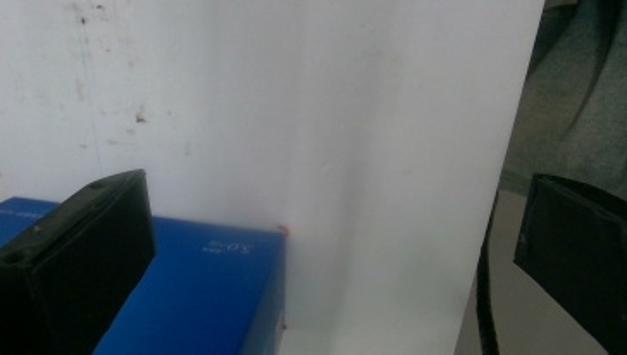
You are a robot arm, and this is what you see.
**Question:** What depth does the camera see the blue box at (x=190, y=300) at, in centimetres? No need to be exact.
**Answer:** 21

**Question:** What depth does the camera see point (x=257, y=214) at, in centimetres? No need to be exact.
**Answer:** 28

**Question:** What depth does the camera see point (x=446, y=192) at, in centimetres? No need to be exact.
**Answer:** 26

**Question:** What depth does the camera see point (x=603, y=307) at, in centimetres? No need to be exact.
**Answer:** 7

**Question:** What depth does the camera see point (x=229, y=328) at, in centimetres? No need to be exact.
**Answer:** 19

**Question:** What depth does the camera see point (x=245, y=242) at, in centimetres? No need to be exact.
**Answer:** 27

